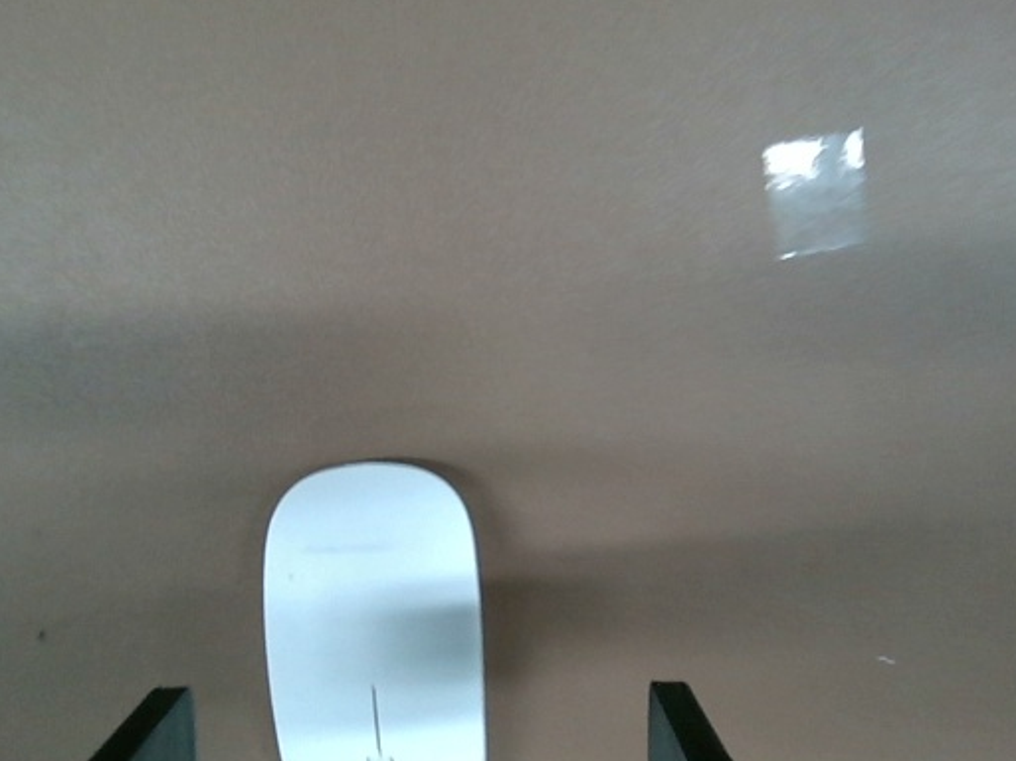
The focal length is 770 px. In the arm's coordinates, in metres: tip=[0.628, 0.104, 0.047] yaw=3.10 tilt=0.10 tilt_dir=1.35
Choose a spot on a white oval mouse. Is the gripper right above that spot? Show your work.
White oval mouse: pixel (373, 579)
Spot straight below the gripper: (439, 598)
Offset right in the picture: about -0.018 m
Offset up in the picture: about 0.004 m
Picture right, in the arm's axes = (cos(yaw), sin(yaw)) = (cos(3.10), sin(3.10)) = (-0.999, 0.042)
Picture up, in the arm's axes = (-sin(yaw), cos(yaw)) = (-0.042, -0.999)
Move = offset right * picture right + offset up * picture up = -0.018 * (-0.999, 0.042) + 0.004 * (-0.042, -0.999) = (0.018, -0.005) m
Target = tip + move = (0.628, 0.104) + (0.018, -0.005) = (0.646, 0.099) m
Distance to move = sqrt(0.018^2 + (-0.005)^2) = 0.019 m
Lined up (within 0.02 m)? 0.019 < 0.02, so yes
